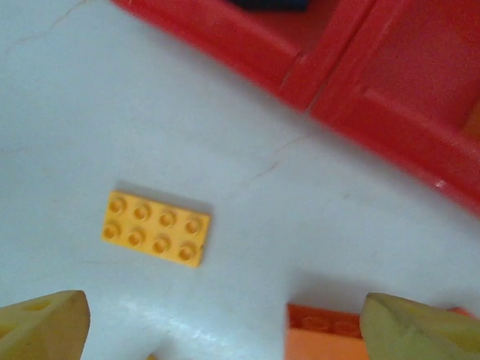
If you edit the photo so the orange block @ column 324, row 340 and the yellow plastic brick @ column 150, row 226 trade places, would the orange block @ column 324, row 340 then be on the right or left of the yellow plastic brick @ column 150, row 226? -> left
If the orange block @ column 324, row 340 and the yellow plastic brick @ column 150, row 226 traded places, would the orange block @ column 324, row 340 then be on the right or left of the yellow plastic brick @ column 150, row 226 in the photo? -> left
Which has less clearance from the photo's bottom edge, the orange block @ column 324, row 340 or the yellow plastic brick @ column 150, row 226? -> the orange block
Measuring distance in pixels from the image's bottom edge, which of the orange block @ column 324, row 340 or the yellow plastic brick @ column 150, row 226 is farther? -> the yellow plastic brick
